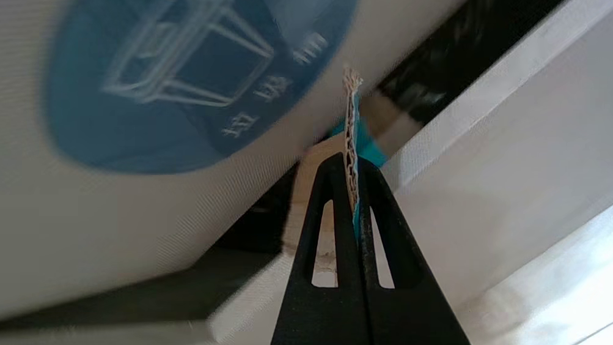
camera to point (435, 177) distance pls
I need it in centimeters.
18.3cm.

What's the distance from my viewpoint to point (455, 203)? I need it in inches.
8.8in.

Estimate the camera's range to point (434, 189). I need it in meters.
0.194m.

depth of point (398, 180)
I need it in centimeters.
17.5cm.

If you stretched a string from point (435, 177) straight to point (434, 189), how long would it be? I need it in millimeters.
13mm.

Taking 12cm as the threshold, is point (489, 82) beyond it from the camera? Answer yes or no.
Yes.

